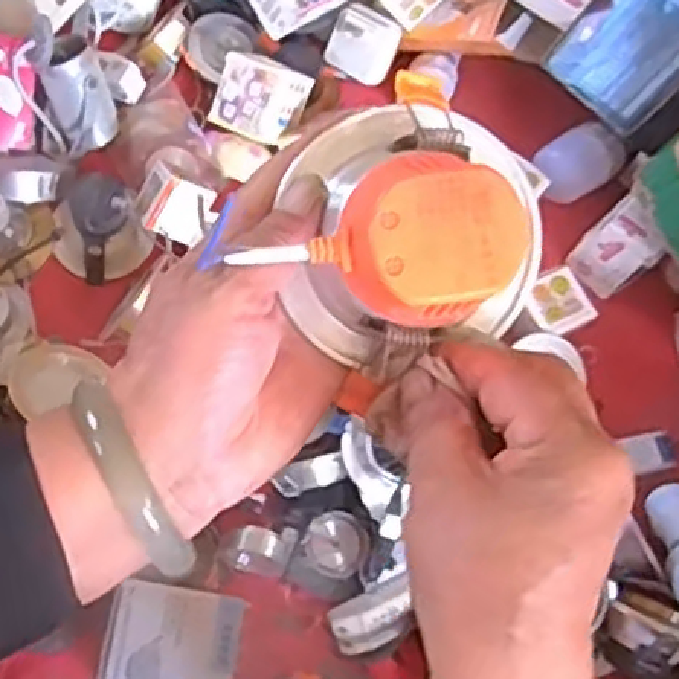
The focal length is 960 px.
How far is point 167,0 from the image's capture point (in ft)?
3.136

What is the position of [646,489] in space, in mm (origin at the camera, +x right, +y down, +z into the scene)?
(255, 129, 884)

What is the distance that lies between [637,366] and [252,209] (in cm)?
66.8

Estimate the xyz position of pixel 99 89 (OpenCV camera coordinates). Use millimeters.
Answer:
(-221, -230, 864)

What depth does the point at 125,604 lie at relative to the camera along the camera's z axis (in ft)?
2.367

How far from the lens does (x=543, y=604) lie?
11.17 inches

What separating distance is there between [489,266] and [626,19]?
0.650 meters

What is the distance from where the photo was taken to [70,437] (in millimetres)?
316

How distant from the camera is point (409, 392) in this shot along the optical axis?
341 mm

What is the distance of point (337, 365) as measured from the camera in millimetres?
358

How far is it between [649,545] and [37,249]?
0.585 m

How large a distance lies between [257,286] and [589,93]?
0.650 metres

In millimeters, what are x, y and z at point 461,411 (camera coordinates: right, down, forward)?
(38, 24, 327)

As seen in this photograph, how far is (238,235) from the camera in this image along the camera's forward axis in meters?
0.338

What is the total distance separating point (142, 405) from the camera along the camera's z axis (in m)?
0.313

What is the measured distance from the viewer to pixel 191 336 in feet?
1.018
